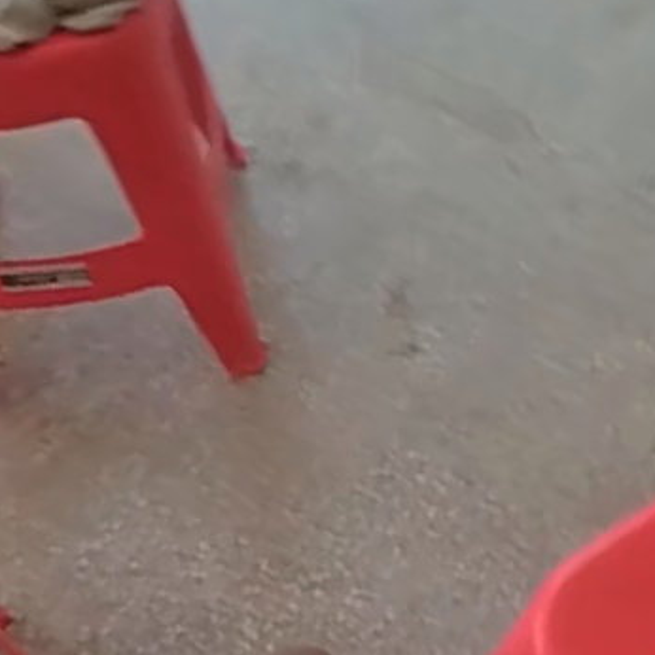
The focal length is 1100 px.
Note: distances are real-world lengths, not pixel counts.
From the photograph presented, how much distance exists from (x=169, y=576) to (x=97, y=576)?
0.081 metres

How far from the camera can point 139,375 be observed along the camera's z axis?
139.5 cm

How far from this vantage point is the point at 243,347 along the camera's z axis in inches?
53.14

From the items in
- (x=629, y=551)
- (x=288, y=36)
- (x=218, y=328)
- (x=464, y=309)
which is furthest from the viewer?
(x=288, y=36)

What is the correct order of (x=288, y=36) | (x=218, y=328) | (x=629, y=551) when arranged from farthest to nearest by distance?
(x=288, y=36) > (x=218, y=328) > (x=629, y=551)

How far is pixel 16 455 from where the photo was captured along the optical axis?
1.343 metres

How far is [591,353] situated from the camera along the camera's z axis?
4.365 ft

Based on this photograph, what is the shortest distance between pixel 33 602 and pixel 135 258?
15.39 inches

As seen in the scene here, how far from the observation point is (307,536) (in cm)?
124.2

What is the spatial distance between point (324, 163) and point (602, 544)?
90.8 centimetres

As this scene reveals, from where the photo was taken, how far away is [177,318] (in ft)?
4.655

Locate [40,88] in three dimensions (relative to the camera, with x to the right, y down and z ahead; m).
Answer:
(-0.264, -0.223, 1.054)

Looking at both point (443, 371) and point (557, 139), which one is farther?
point (557, 139)

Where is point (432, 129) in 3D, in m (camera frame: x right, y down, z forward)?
(0.149, -0.279, 1.538)

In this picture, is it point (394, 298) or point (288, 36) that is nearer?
point (394, 298)

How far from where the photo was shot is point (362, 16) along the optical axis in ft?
6.328

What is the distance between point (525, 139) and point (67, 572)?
0.860 metres

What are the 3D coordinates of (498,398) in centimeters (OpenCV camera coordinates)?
(20.8, 8.6, 132.1)

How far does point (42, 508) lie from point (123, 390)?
6.72 inches

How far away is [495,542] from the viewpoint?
1.236 m

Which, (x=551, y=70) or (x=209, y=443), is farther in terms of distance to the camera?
(x=551, y=70)

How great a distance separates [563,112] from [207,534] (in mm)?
827

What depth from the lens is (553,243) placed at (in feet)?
4.961
